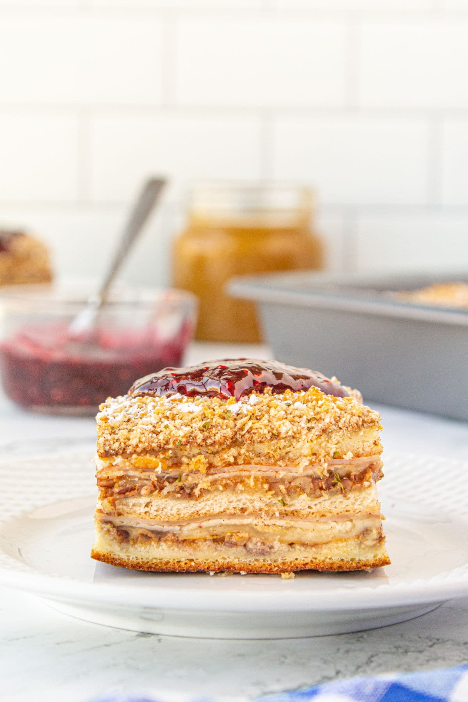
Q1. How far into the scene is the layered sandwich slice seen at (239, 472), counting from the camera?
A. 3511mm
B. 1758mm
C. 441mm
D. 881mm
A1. C

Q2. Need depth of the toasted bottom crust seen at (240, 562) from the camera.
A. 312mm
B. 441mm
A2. B

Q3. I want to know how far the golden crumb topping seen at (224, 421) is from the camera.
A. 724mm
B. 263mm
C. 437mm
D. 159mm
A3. C

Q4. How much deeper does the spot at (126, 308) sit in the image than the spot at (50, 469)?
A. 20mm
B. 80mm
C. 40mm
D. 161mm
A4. D

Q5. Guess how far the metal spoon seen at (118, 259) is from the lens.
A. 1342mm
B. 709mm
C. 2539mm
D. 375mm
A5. B

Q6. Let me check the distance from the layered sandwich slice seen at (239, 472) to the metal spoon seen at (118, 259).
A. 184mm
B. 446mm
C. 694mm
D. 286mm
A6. D

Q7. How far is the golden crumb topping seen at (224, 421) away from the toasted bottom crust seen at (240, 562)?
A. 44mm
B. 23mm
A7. A

